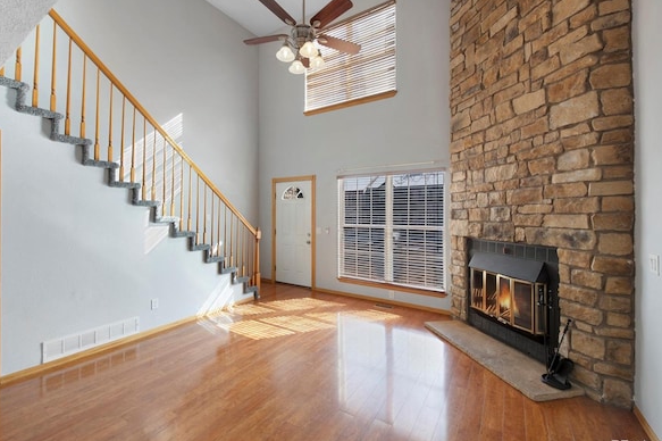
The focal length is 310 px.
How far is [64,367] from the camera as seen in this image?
113 inches

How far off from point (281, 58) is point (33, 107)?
2.23 meters

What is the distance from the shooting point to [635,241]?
235cm

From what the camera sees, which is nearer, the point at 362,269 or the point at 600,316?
the point at 600,316

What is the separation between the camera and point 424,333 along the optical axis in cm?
383

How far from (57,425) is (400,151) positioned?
468cm

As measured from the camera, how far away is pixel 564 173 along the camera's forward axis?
2.72 m

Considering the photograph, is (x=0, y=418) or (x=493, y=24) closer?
(x=0, y=418)

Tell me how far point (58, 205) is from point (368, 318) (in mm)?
3691

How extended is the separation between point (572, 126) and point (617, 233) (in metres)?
0.91

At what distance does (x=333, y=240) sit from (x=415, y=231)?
4.82 ft

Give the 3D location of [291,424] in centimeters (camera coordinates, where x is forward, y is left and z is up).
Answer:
(218, 27, -139)

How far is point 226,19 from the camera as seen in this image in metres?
5.69

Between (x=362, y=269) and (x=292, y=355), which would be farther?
(x=362, y=269)

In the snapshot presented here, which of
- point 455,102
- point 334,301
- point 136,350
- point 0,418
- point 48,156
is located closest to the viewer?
point 0,418

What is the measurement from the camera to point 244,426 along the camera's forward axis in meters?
2.14

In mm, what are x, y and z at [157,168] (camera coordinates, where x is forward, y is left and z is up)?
(4630, 2615, 779)

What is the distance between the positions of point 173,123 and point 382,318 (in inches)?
171

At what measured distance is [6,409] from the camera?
7.40 feet

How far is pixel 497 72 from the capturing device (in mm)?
3392

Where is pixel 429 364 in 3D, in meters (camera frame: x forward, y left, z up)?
(3.07, -0.94, -1.37)

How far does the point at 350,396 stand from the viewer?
2525 millimetres

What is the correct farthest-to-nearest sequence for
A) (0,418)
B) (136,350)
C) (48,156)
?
1. (136,350)
2. (48,156)
3. (0,418)
